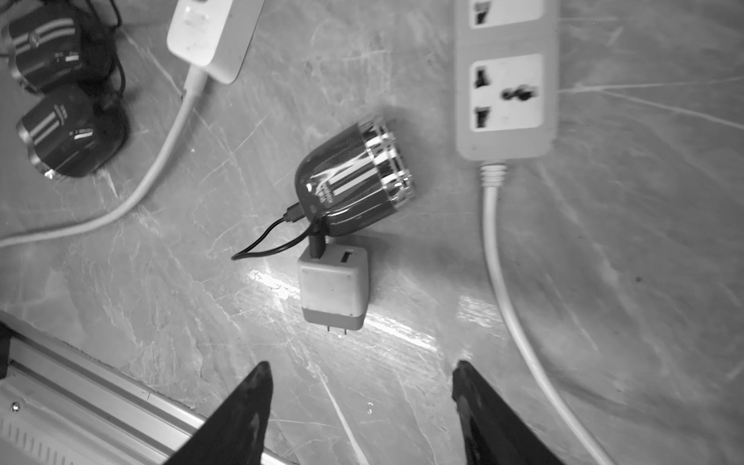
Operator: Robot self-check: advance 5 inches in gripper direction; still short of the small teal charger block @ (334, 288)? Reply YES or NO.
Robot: NO
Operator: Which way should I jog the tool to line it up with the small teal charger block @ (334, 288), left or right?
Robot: left
